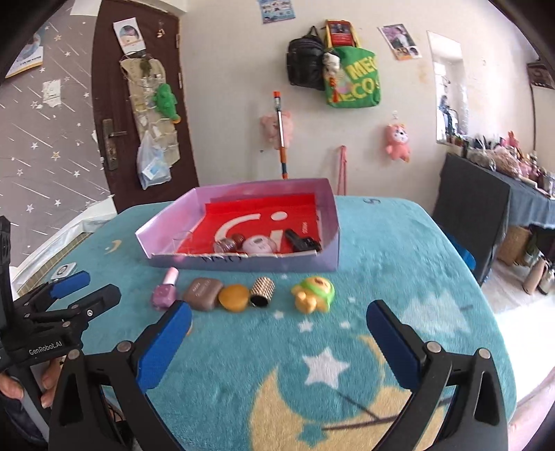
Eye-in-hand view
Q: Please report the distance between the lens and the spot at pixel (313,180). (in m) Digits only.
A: 0.423
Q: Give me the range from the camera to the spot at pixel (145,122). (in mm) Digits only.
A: 839
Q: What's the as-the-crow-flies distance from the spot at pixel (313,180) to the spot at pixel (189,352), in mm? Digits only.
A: 375
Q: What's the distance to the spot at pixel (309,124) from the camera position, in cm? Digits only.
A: 116.0
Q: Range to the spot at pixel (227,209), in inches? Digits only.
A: 18.3
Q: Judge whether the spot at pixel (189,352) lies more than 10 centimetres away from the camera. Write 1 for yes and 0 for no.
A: 1
